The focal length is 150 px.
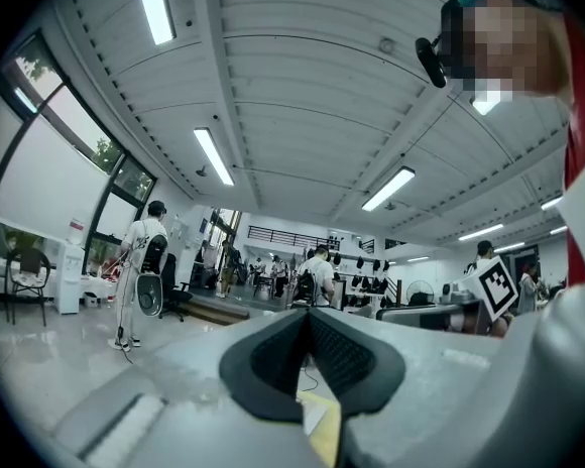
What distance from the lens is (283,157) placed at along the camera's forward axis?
2134 mm

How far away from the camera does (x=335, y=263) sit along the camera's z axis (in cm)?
313.9

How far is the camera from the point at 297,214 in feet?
12.532

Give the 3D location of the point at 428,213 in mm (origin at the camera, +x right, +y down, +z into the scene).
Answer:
(2680, -395, 2366)

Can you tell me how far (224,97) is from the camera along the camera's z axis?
112.5 centimetres

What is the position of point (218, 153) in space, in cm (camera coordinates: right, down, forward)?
(-96.7, -102.6, 172.6)

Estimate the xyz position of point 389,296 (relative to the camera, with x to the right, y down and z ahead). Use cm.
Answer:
(402.4, 263.4, 542.9)

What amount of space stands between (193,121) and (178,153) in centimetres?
102.1

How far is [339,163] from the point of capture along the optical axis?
2.039m

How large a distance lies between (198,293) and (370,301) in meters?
4.020

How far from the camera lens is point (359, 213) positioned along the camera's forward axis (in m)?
3.377

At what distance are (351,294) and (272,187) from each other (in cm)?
271.3

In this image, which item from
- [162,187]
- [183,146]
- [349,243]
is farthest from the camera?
[349,243]

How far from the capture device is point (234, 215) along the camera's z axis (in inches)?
184.45

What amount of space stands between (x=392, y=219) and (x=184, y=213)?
5.295 meters

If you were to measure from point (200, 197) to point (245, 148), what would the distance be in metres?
2.484

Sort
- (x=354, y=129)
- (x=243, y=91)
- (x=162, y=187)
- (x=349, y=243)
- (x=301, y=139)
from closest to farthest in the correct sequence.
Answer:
(x=243, y=91), (x=354, y=129), (x=301, y=139), (x=162, y=187), (x=349, y=243)

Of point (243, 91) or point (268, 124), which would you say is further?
point (268, 124)

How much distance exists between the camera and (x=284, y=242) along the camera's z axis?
4.551 metres

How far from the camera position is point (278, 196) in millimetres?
3328

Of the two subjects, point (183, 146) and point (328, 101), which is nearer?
point (328, 101)

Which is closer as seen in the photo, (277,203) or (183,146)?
(183,146)

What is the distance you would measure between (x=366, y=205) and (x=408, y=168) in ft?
3.382
